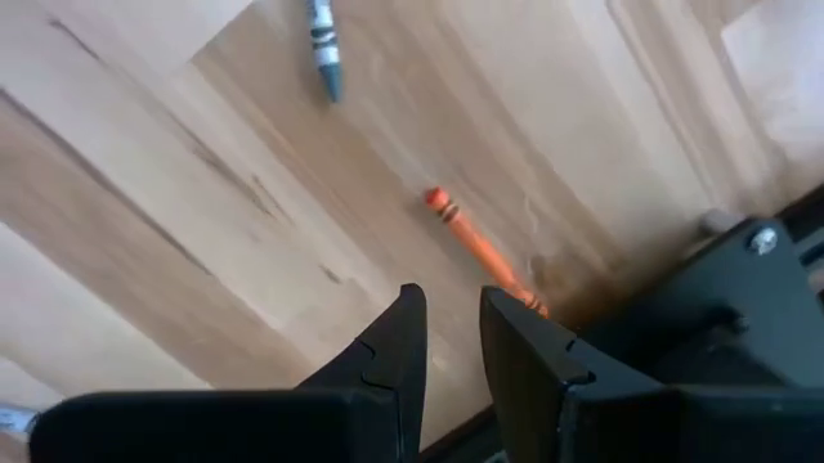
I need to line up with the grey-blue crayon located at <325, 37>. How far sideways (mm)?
left 44 millimetres
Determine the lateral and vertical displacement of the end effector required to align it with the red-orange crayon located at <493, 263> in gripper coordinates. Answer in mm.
right 21 millimetres; down 20 millimetres
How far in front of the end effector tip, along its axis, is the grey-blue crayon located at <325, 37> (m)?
0.062 metres
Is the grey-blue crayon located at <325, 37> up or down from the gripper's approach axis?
up
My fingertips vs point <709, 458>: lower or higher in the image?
higher
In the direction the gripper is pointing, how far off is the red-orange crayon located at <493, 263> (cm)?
6.8 centimetres
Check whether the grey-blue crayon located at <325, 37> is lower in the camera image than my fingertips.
no
